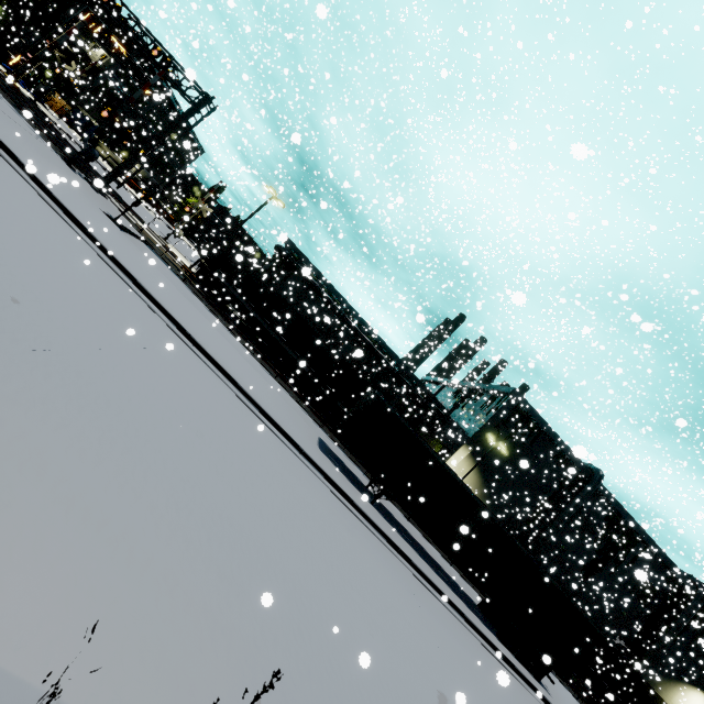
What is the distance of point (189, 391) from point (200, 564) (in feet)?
17.2

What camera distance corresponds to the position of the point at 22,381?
14.5 ft

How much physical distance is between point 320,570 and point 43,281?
8050 millimetres

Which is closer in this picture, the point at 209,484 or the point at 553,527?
the point at 209,484

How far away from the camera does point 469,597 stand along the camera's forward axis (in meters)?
18.2

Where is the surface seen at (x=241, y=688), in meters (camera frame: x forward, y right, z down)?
(3.63, -1.14, 3.46)

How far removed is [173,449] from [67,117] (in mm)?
62086

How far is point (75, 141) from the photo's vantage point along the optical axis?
35.9 metres

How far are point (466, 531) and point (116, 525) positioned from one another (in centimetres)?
479

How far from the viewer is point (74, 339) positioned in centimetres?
623

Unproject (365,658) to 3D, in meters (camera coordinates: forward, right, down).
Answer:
(4.25, 0.17, 3.70)

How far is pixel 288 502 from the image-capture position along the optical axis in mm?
8641

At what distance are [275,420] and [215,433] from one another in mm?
4781

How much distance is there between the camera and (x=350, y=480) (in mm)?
16156

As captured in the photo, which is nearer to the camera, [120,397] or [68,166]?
[120,397]

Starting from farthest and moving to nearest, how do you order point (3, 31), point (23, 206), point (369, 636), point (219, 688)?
point (3, 31)
point (23, 206)
point (369, 636)
point (219, 688)

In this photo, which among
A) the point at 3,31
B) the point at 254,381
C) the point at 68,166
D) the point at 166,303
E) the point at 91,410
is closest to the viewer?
the point at 91,410

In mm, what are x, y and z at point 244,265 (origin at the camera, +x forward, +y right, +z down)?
(27469, -8369, -6738)

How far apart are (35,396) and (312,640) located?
16.7ft

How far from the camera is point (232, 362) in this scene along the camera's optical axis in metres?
14.7

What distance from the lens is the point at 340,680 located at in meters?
5.02

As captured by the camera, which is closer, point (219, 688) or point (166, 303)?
point (219, 688)

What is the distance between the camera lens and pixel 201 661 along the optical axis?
11.4ft
